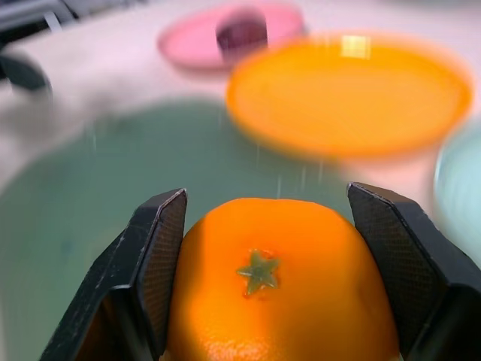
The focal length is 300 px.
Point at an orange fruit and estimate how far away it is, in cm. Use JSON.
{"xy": [316, 304], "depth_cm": 6.7}
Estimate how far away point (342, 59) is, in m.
0.318
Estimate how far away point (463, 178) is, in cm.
17.4
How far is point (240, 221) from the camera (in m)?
0.087
